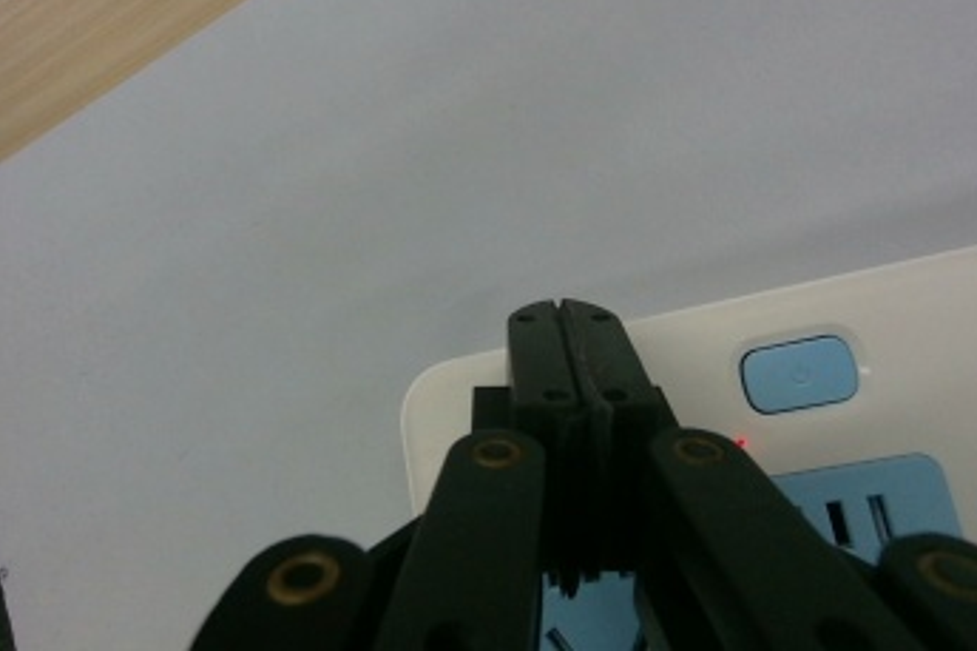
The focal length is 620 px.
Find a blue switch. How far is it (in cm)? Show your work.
Pixel: (799, 373)
Edges: (746, 385), (852, 364)
Apparent span = √((852 - 746)² + (385 - 364)²) = 108 px
Actual span ≈ 1.7 cm
Depth = focal length · actual span / apparent span = 620 · 1.7 / 108 = 9.8 cm
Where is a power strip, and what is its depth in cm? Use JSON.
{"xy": [952, 385], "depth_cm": 9.9}
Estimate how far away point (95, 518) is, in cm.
17.2
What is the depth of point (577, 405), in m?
0.080
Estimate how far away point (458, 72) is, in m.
0.166
